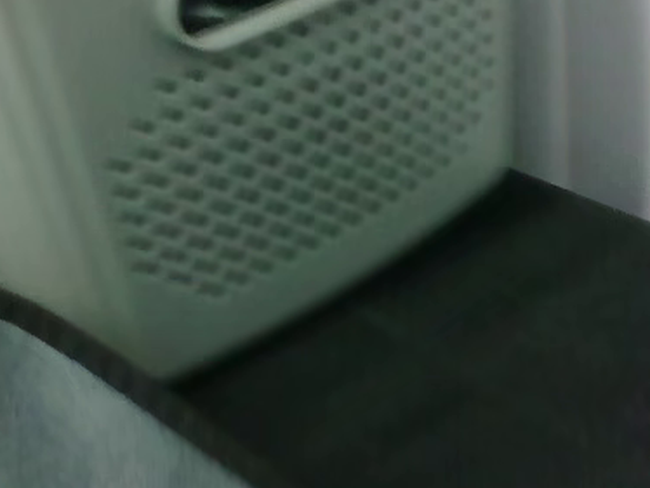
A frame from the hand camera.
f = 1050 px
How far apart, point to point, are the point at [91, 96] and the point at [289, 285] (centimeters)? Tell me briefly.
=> ~13.1cm
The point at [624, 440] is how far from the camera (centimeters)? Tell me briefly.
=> Roughly 36.3cm.
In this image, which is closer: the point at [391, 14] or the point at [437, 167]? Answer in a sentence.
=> The nearer one is the point at [391, 14].
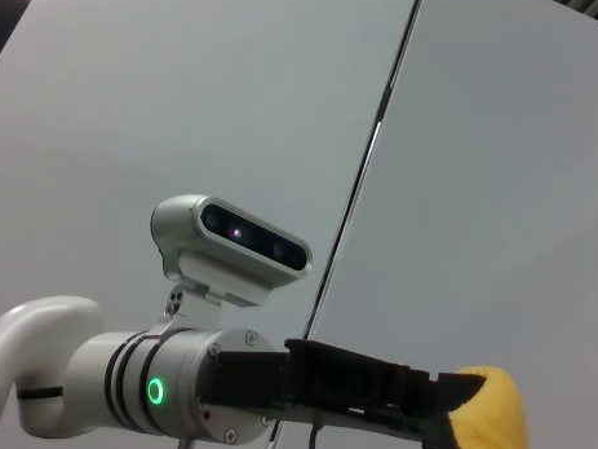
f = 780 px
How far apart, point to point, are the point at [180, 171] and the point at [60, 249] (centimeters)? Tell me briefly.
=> ~13.2cm
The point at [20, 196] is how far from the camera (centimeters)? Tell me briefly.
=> Roughly 73.1cm.
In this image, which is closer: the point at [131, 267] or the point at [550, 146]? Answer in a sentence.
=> The nearer one is the point at [131, 267].
